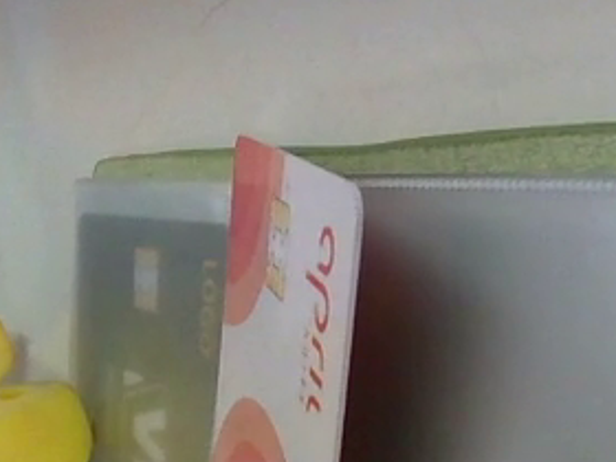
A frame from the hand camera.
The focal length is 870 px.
The 3D distance between the card holder at pixel (553, 390) and the surface at (56, 375) comes to 142 mm.
The camera sees the pale red-blobbed card at pixel (278, 390) at a depth of 100 mm.
The distance from the camera to the card holder at pixel (553, 390) is 88 mm.
